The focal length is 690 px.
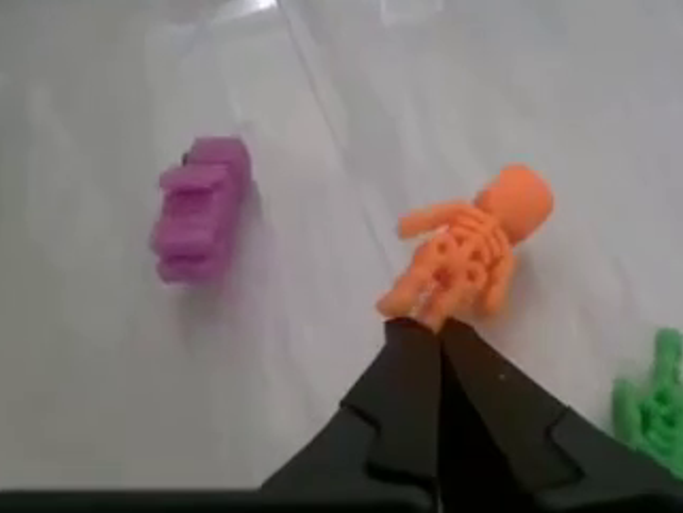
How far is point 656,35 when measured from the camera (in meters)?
0.219

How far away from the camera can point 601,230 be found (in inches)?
6.77

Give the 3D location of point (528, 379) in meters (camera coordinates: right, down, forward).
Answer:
(0.022, 0.014, 0.080)

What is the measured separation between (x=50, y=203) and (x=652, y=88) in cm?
18.3

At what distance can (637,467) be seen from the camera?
60 mm

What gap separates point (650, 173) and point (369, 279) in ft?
0.272

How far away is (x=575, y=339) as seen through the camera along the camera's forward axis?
0.153 metres

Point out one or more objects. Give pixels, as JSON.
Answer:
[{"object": "orange skeleton", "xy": [471, 252]}]

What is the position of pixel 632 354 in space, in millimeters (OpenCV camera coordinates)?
(65, 22, 149)

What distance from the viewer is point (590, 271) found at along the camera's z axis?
0.164 metres

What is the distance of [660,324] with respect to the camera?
6.01 inches

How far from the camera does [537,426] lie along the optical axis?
6.8 cm

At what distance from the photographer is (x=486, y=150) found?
7.67 inches

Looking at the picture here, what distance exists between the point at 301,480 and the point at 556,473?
22 mm
